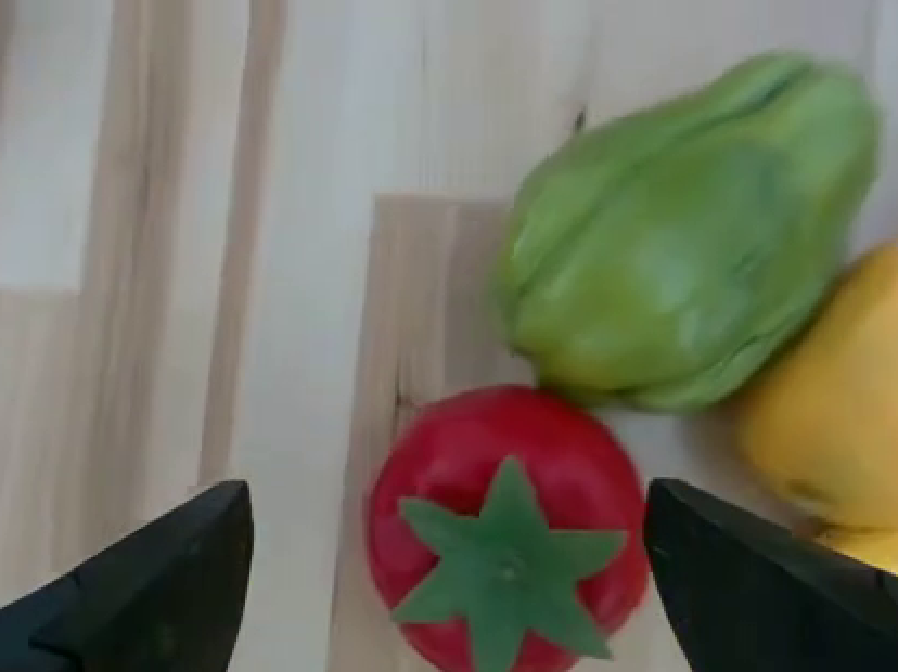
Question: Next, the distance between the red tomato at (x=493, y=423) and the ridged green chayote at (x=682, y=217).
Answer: 5.6 centimeters.

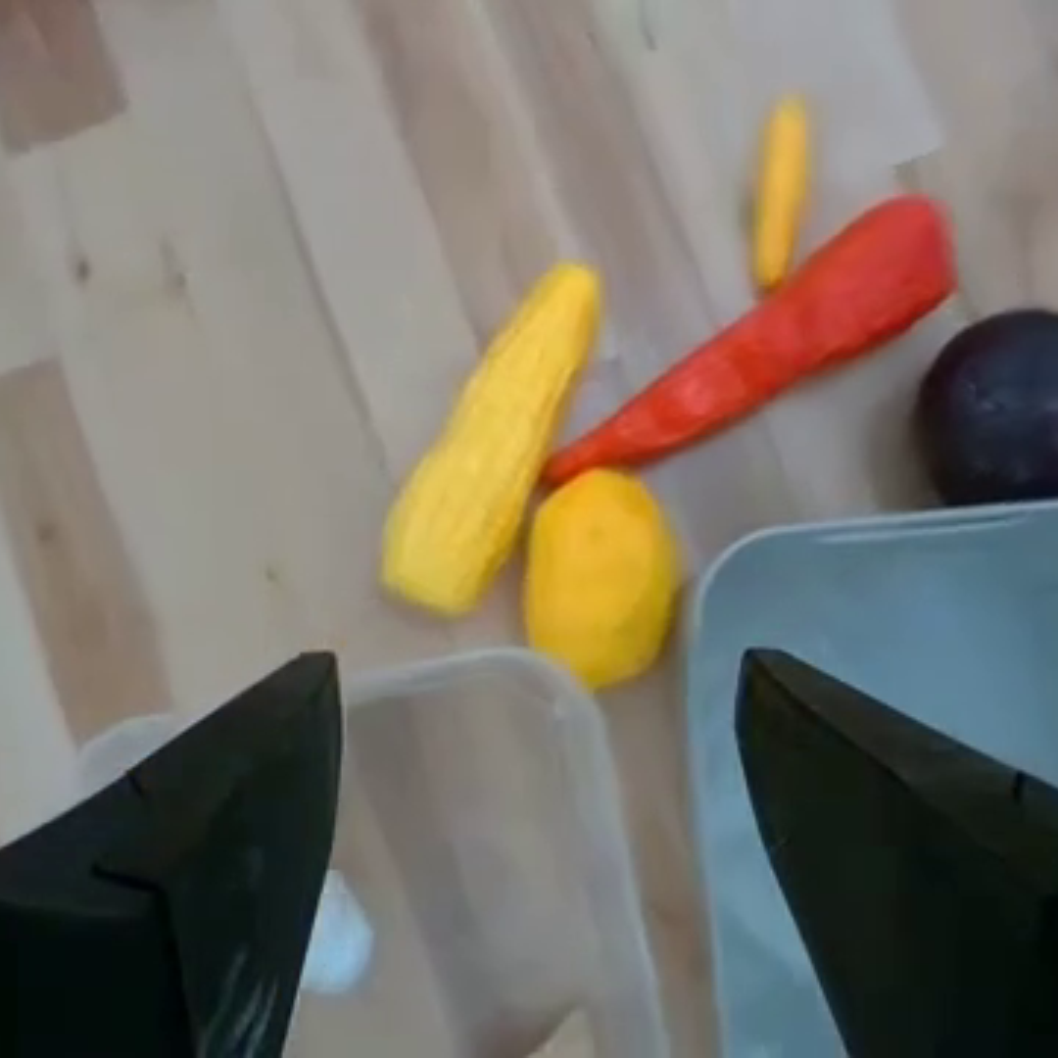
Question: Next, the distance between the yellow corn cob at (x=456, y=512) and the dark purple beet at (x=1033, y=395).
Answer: 16.6 centimeters.

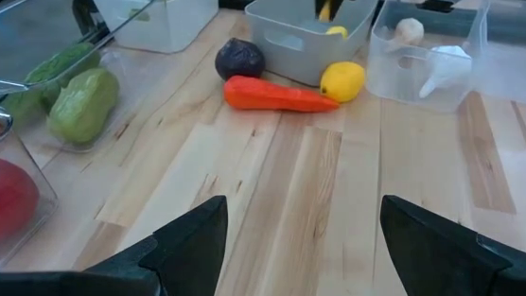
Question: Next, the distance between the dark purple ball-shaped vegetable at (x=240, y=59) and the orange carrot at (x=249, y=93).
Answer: 5.1 centimeters.

